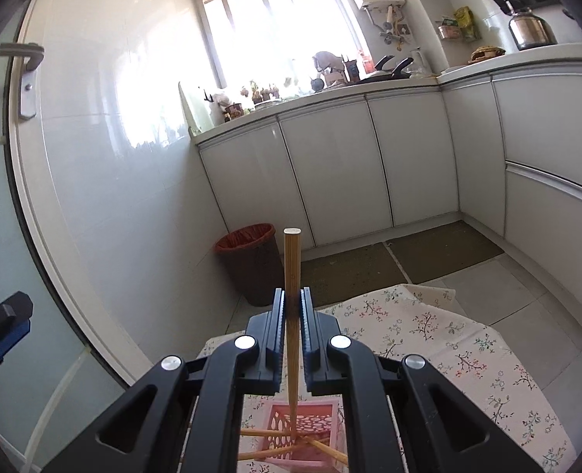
<question>If I'm looking through this camera, how far away is pixel <297, 320>, in millimeters? Answer in a sentence.</question>
<answer>Along the camera's viewing axis, pixel <297, 320> is 117 millimeters out.</answer>
<question>Any idea how far pixel <366, 150> is from pixel <442, 357>, in millimeters? Answer in a sentence.</question>
<answer>A string stretched from pixel <366, 150> to pixel <442, 357> would measure 898 millimeters.</answer>
<question>Which is at less depth: pixel <366, 150> or pixel <461, 382>? Answer in a sentence.</question>
<answer>Measured from the camera, the closer of pixel <366, 150> and pixel <461, 382> is pixel <461, 382>.</answer>
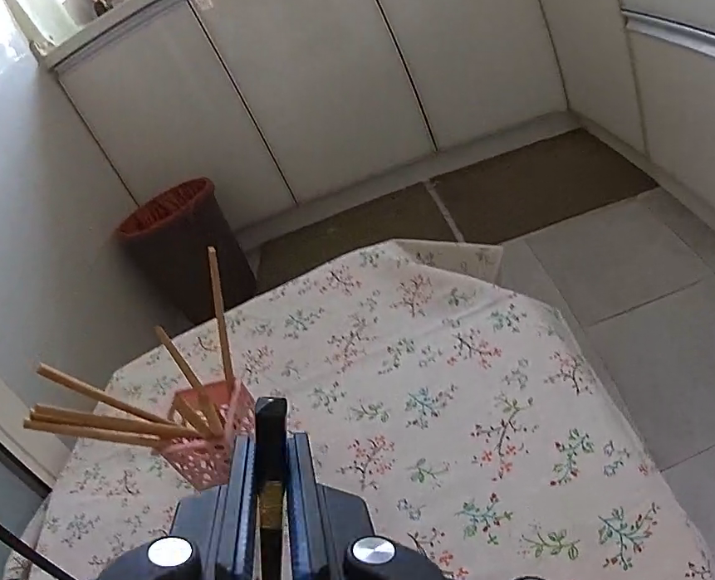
<question>If I'm looking through this camera, how far away is pixel <145, 298>, in millimeters? Answer in a sentence.</question>
<answer>Along the camera's viewing axis, pixel <145, 298> is 1192 millimeters out.</answer>
<question>Any idea how far pixel <49, 236> is from pixel <145, 298>, in millimeters? Answer in a sentence.</question>
<answer>A string stretched from pixel <49, 236> to pixel <145, 298> would measure 338 millimeters.</answer>
<question>Which is at less depth: pixel <354, 200> or pixel <49, 236>? Answer in a sentence.</question>
<answer>Measured from the camera, the closer of pixel <354, 200> and pixel <49, 236> is pixel <49, 236>.</answer>
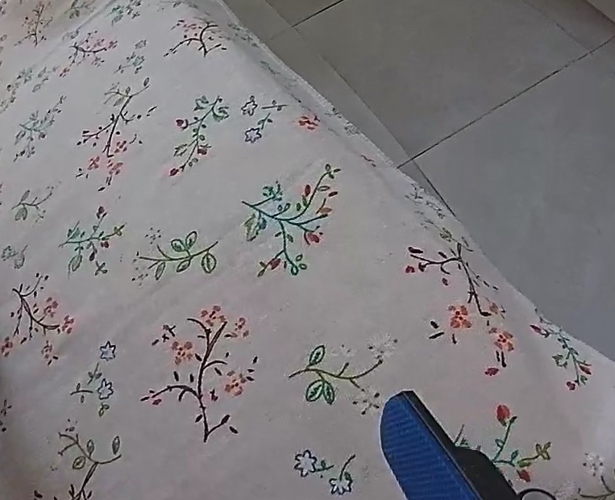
<question>If I'm looking through this camera, how far away is pixel <441, 6>, in millimeters? Answer in a sentence.</question>
<answer>Along the camera's viewing axis, pixel <441, 6> is 614 millimeters out.</answer>
<question>Any idea how far pixel <374, 128> is from pixel <441, 6>, in millimeters? Answer in a sentence.</question>
<answer>A string stretched from pixel <374, 128> to pixel <441, 6> would measure 232 millimeters.</answer>
<question>Which is at less depth: pixel <234, 201> or pixel <374, 128>? Answer in a sentence.</question>
<answer>Measured from the camera, the closer of pixel <234, 201> and pixel <374, 128> is pixel <234, 201>.</answer>
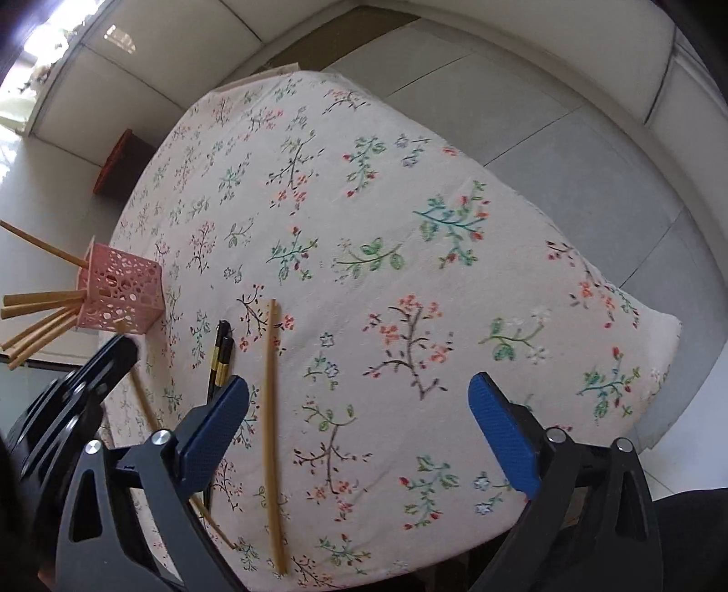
<question>If I'm looking through this camera, how far away is pixel <148, 451>, in millimeters? Answer in a sentence.</question>
<answer>Along the camera's viewing axis, pixel <148, 451> is 56 millimeters out.</answer>
<question>Any idea how far pixel <513, 507> is from pixel <148, 451>, in millimeters? Answer in a sentence.</question>
<answer>A string stretched from pixel <513, 507> to pixel <148, 451> would measure 175 millimeters.</answer>
<question>Which is at less depth: pixel <287, 148> or pixel <526, 318>? Answer in a sentence.</question>
<answer>Measured from the camera, the closer of pixel <287, 148> and pixel <526, 318> is pixel <526, 318>.</answer>
